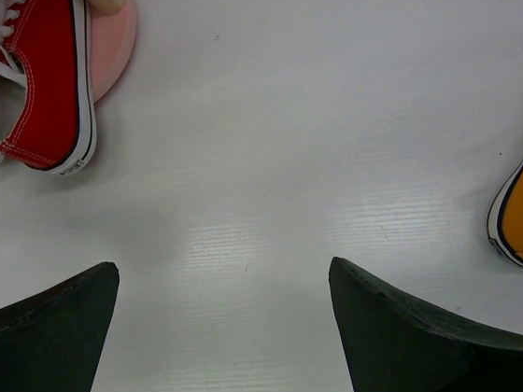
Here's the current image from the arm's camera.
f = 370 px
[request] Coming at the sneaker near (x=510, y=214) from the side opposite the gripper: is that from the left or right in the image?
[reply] right
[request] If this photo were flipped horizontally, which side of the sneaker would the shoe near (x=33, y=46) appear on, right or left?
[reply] right
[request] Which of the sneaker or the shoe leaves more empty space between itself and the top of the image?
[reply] the sneaker
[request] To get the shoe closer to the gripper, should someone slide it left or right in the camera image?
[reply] right
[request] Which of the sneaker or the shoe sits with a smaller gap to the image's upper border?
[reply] the shoe
